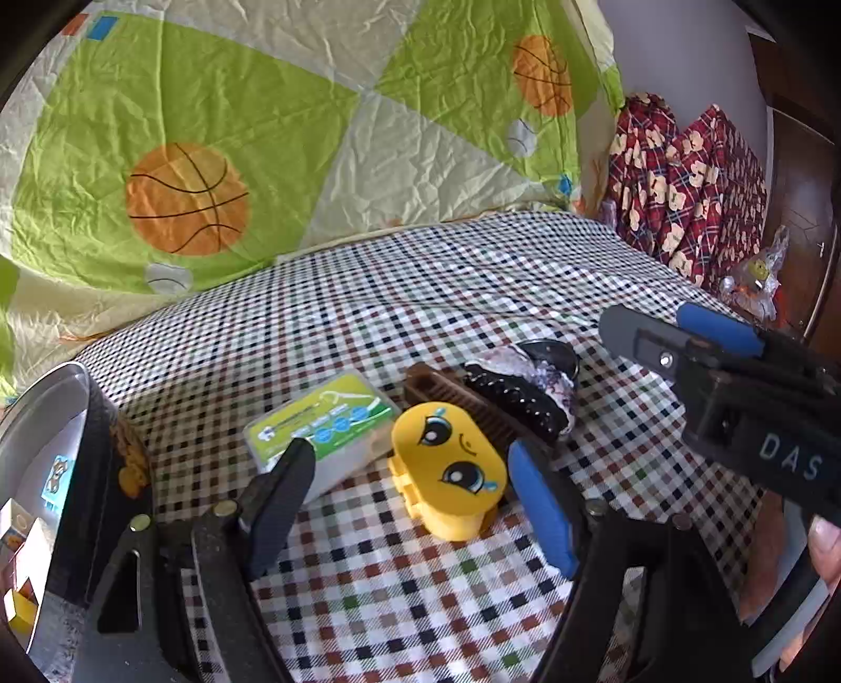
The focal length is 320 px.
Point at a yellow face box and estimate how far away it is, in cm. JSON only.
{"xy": [451, 477], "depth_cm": 12.3}
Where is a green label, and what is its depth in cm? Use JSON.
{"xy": [340, 411], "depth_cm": 16.2}
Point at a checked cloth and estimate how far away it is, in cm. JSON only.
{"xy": [366, 598], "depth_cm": 10.9}
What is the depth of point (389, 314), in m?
0.27
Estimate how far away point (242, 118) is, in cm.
24.5
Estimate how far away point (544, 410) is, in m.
0.15
